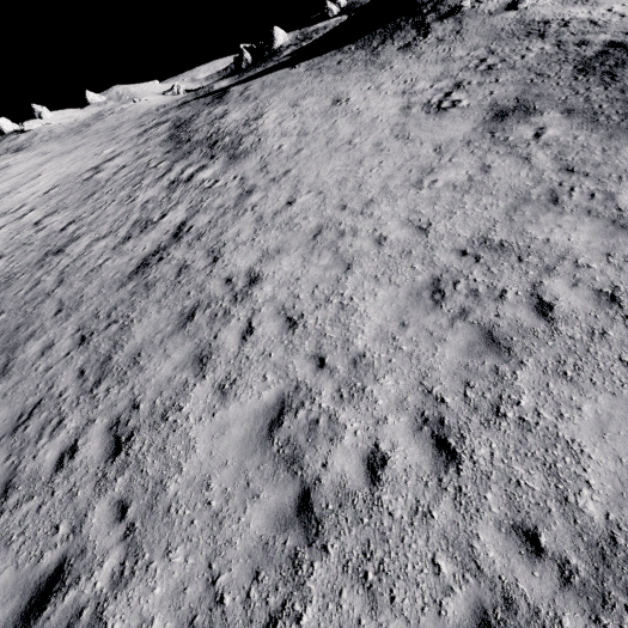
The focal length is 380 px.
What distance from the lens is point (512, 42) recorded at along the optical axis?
748 inches

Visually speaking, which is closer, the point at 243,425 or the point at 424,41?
the point at 243,425

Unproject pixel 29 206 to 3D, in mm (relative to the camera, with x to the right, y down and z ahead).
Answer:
(-14866, -5606, 19852)

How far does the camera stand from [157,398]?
25.1 feet

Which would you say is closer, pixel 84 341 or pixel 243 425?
pixel 243 425

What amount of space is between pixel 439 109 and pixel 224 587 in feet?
54.5

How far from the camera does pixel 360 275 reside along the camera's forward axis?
8.92 meters

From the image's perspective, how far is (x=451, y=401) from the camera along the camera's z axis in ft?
19.8

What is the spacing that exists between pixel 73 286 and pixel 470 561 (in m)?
12.9

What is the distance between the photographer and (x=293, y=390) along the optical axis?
6.98m

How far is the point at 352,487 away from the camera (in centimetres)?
539

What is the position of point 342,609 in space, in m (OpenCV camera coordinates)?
(0.33, 3.41, 4.35)

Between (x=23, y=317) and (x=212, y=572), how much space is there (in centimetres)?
1053

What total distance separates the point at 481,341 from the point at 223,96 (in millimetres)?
29605

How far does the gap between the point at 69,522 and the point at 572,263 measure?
10098mm

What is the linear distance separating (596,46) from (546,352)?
1684cm

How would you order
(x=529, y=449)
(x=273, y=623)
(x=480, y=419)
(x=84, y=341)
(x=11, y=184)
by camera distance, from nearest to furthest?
(x=273, y=623), (x=529, y=449), (x=480, y=419), (x=84, y=341), (x=11, y=184)

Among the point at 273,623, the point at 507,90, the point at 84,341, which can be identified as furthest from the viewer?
the point at 507,90

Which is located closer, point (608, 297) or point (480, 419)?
point (480, 419)

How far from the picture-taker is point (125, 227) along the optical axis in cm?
1462

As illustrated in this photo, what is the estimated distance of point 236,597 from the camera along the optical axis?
4.71 metres

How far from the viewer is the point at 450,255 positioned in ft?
28.4

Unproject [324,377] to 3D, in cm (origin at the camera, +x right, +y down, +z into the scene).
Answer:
(20, 117, 703)
